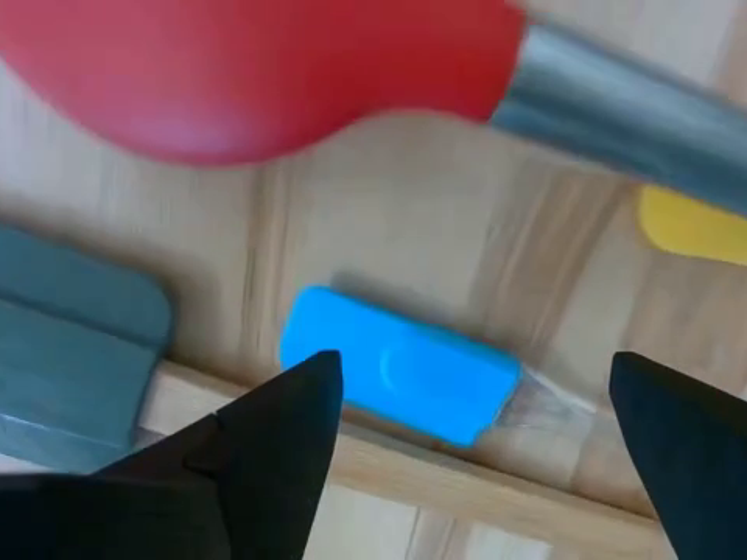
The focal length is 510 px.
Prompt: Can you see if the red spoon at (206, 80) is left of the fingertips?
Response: yep

